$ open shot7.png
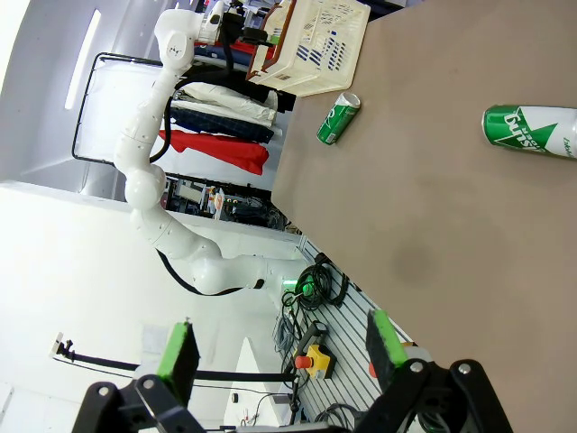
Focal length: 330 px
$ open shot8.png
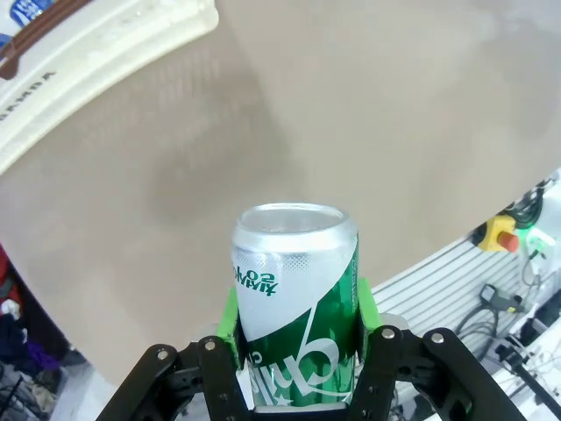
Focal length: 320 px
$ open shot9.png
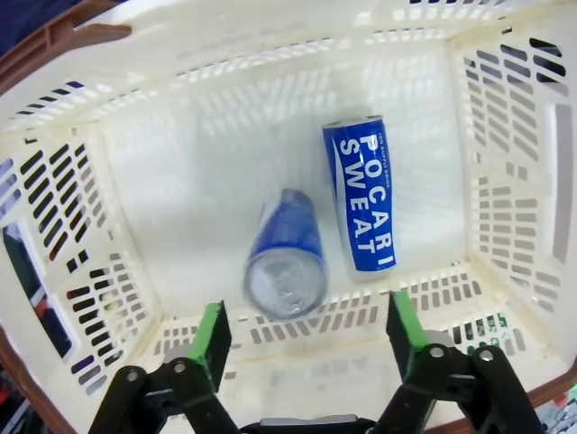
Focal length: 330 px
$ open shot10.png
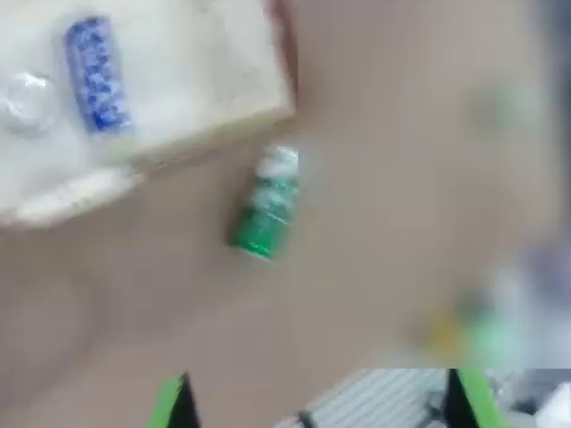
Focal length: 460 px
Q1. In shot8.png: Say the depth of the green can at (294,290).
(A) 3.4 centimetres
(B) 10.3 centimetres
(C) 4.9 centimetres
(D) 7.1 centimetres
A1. (B) 10.3 centimetres

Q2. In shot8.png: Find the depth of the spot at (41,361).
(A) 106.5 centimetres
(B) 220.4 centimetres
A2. (A) 106.5 centimetres

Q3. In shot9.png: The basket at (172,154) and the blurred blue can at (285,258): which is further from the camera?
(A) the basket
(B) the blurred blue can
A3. (A) the basket

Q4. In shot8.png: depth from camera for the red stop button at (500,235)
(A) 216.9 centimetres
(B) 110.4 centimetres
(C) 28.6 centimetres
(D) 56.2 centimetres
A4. (D) 56.2 centimetres

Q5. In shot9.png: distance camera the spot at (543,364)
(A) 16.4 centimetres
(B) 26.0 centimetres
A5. (A) 16.4 centimetres

